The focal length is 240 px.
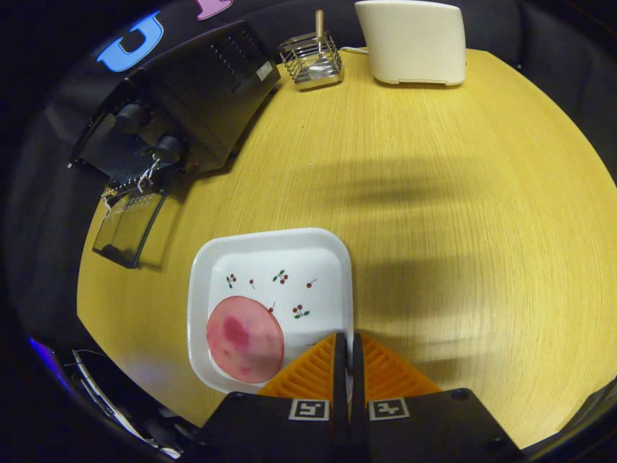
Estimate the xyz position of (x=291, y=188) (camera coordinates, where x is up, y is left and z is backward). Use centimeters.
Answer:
(4.6, 1.6, -21.8)

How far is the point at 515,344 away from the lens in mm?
89

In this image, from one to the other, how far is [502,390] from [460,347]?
5.6 cm

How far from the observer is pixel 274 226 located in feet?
0.674

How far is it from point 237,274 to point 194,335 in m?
0.082

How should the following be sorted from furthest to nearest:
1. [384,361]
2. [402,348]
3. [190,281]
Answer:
[190,281] → [402,348] → [384,361]

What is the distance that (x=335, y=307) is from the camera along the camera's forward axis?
6.16 inches

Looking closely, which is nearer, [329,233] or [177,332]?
[329,233]

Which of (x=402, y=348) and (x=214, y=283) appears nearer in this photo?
(x=402, y=348)

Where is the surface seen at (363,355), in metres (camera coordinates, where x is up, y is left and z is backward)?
(-0.077, -0.027, -0.109)

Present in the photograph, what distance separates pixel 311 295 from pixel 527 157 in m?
0.239

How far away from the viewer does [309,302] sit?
0.165 metres

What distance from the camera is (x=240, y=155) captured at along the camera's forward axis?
0.284m

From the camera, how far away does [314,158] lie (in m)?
0.225

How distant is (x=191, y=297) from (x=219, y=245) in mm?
62

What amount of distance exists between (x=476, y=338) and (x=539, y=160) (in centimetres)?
19.2

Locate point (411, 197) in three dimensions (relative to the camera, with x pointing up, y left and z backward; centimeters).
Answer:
(3.1, -7.7, -16.6)

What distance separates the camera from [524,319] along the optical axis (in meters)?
0.093

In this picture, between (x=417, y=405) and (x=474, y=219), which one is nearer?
(x=417, y=405)

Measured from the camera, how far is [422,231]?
5.95 inches

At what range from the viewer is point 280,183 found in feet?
0.744

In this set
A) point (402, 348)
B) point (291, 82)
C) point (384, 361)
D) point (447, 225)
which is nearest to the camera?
point (384, 361)

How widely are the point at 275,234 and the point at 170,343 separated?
19.7 cm
